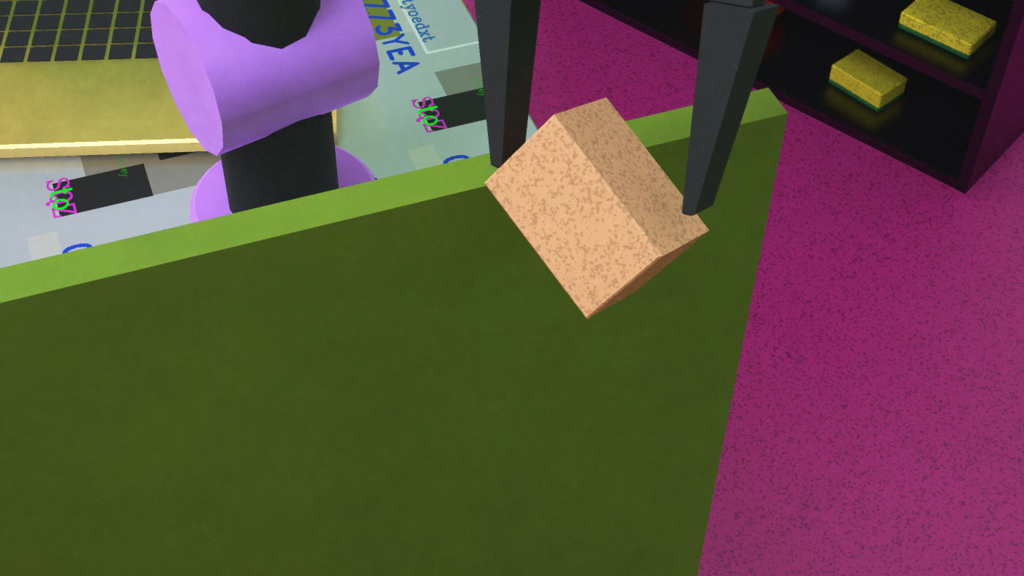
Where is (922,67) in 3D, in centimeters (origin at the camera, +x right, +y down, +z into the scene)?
(57.2, -30.7, 204.7)

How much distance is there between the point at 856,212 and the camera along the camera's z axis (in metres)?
2.09

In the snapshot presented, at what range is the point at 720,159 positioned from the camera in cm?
53.6

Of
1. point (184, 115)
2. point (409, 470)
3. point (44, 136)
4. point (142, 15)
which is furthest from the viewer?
point (142, 15)

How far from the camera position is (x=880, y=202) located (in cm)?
210.8

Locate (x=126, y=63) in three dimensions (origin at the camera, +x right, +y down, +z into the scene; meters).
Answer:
(-0.275, -0.160, 1.050)

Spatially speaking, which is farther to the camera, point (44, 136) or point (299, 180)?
point (44, 136)

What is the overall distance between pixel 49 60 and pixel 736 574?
0.99m

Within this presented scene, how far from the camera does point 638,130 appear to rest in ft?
2.22

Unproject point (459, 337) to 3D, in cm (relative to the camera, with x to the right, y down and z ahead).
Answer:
(-2.5, 2.4, 71.5)

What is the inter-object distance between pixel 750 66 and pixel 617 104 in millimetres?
1741

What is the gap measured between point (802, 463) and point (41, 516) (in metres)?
1.24

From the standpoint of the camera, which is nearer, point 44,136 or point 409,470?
point 409,470

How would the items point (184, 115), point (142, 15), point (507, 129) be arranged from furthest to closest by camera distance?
point (142, 15) > point (184, 115) > point (507, 129)

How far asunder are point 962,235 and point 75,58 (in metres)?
1.39

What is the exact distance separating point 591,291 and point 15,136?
0.58m

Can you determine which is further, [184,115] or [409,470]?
[184,115]

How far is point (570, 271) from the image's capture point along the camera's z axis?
556 mm

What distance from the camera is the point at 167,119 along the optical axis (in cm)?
100.9

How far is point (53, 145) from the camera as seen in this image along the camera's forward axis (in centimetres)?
99.1

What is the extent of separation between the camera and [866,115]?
2.21m

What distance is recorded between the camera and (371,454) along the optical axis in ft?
2.48

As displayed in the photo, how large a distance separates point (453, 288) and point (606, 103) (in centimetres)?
15.0
